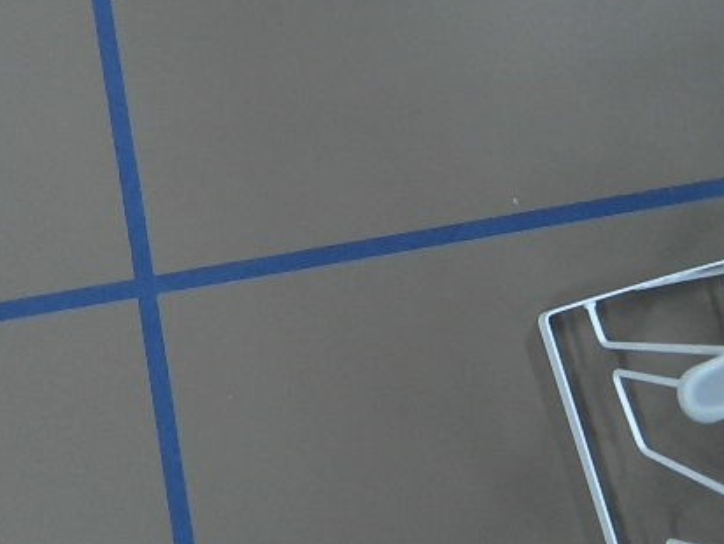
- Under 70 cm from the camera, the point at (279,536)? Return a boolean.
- true
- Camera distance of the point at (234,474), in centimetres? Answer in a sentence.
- The camera is separated from the point at (234,474) by 41.7 cm.
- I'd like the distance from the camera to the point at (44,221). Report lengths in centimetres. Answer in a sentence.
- The point at (44,221) has a depth from the camera of 42.5 cm.
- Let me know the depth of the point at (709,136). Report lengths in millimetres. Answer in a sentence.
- The distance between the lens and the point at (709,136) is 448 mm.
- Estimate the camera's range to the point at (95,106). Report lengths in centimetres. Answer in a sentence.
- The point at (95,106) has a depth from the camera of 43.2 cm.
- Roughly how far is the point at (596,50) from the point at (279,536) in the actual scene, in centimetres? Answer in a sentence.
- Measured point to point, the point at (596,50) and the point at (279,536) are 31.0 cm apart.
